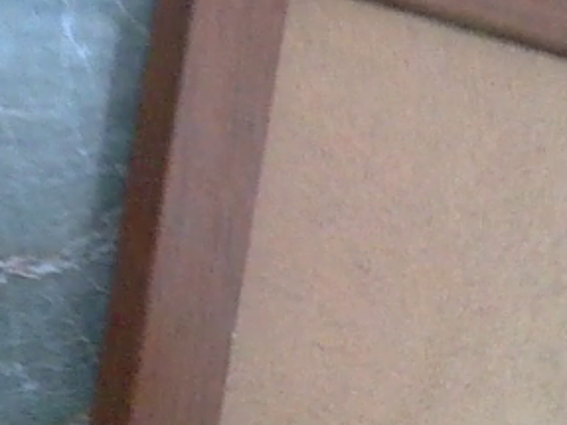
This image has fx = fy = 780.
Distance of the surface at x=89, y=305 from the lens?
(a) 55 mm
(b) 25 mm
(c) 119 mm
c
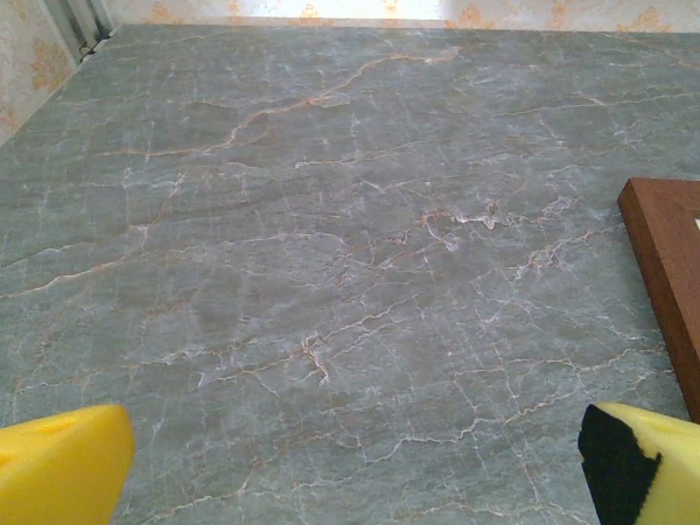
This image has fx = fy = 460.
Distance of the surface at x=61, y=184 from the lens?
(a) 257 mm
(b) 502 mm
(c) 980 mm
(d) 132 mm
a
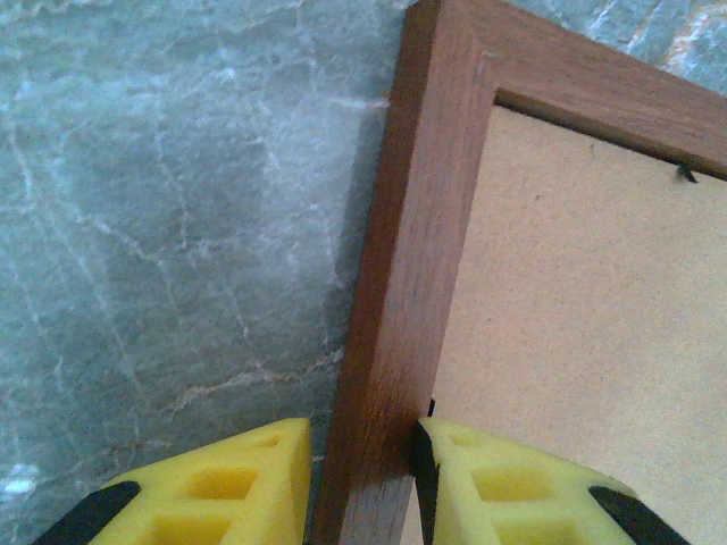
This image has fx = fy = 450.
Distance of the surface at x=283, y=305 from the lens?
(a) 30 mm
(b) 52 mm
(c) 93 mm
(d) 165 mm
c
